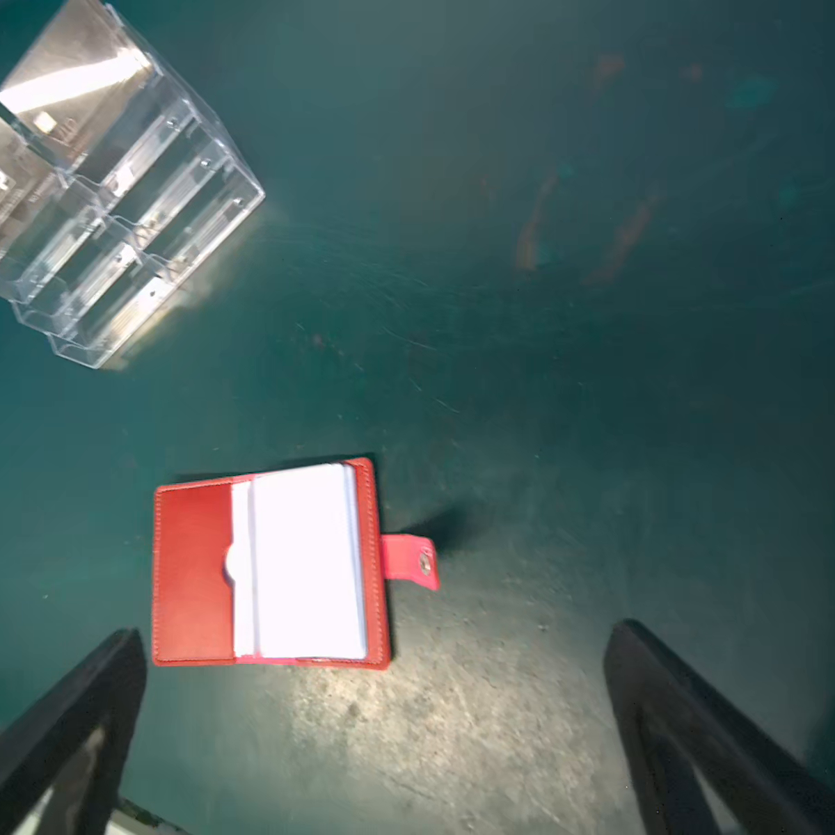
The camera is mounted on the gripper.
Question: With 68 millimeters more along my pointing direction, would I still be short of the card holder at (194,577)? Yes or no?
Answer: Yes

Question: The card holder at (194,577) right of the gripper? Yes or no?
Answer: No

